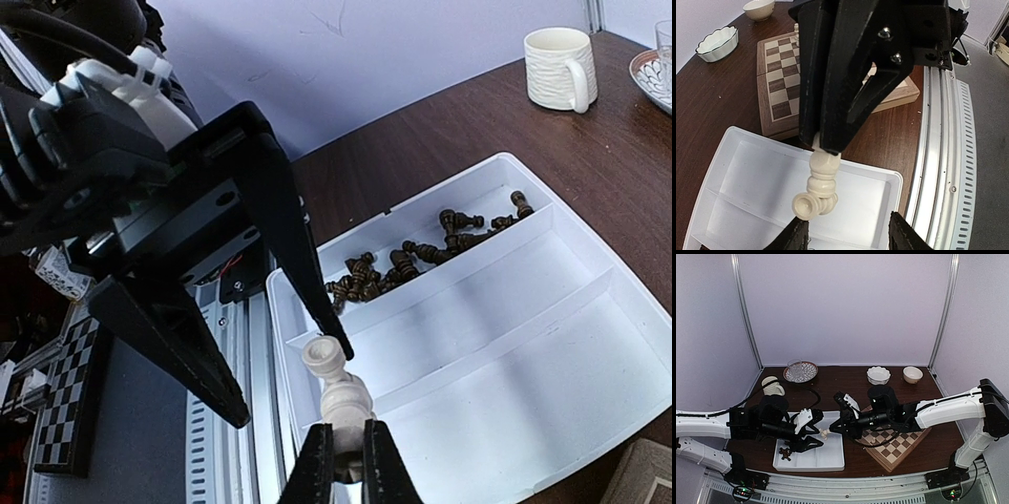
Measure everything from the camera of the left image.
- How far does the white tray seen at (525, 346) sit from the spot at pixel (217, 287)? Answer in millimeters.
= 360
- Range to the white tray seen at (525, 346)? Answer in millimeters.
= 235
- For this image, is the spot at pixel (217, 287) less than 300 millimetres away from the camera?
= No.
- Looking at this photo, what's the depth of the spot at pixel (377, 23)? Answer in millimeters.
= 493
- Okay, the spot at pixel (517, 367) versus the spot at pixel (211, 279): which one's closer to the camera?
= spot at pixel (517, 367)
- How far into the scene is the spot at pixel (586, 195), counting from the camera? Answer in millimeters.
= 292
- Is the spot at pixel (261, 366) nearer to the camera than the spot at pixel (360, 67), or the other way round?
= spot at pixel (261, 366)
